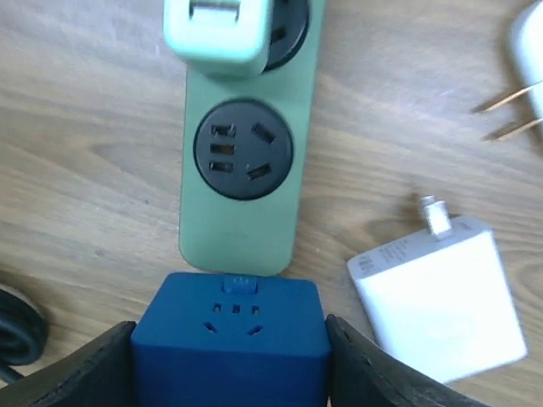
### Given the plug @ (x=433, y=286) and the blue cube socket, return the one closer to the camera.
blue cube socket

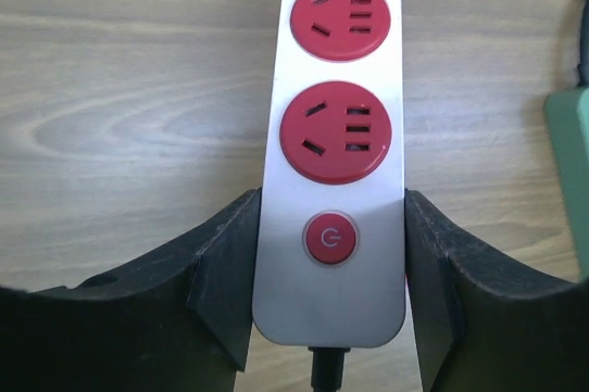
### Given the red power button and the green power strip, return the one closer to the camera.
red power button

